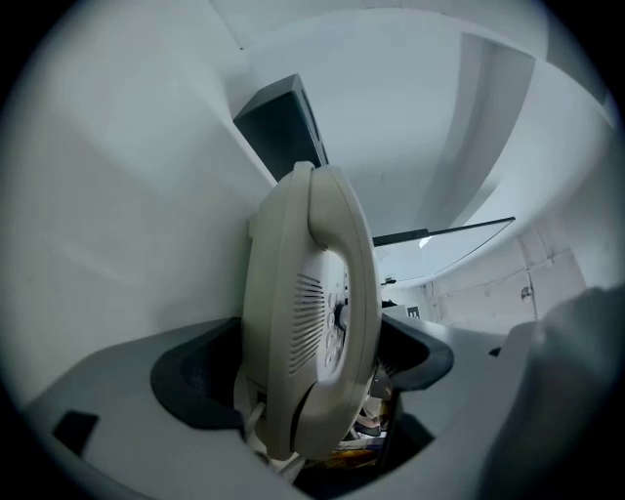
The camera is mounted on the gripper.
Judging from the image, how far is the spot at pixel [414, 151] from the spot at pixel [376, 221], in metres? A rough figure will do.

Best guess: 0.52 metres.

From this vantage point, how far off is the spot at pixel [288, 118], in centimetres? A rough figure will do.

Somewhere near 12 centimetres.

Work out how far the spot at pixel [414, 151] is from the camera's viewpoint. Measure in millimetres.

461 millimetres or so.

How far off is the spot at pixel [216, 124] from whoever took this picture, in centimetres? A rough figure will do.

Maybe 9 centimetres.

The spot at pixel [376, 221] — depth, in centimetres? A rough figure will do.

93 centimetres.

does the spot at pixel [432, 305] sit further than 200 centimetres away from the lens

yes

